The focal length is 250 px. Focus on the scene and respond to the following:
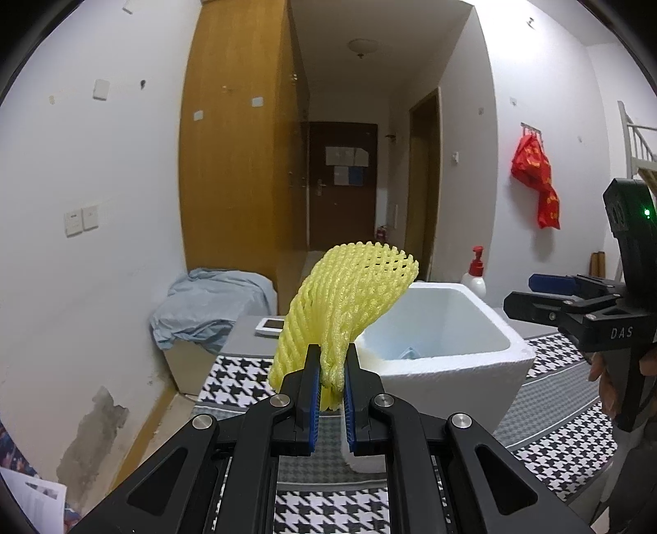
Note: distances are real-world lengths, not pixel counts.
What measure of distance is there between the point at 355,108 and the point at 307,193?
5.144 ft

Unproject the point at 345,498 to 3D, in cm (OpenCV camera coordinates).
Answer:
(1.6, 22.2, 19.5)

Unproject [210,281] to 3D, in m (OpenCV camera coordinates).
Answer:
(-0.671, -0.025, 1.309)

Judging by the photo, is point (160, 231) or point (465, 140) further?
point (465, 140)

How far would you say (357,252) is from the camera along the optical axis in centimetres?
15.7

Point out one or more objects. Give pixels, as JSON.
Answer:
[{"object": "yellow foam net sleeve", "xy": [349, 296]}]

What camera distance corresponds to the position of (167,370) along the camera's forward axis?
1.12 m

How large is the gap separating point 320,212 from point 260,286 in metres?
2.70

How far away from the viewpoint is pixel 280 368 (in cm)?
11.7

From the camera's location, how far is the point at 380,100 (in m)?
3.07

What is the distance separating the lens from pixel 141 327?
0.93 meters

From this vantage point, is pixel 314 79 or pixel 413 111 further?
pixel 314 79

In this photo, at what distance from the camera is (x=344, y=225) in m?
3.85

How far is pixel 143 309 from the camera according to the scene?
37.57 inches

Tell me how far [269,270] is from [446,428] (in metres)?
1.44

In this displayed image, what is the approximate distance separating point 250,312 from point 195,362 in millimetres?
369

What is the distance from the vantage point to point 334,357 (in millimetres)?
101

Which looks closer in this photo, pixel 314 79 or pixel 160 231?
pixel 160 231
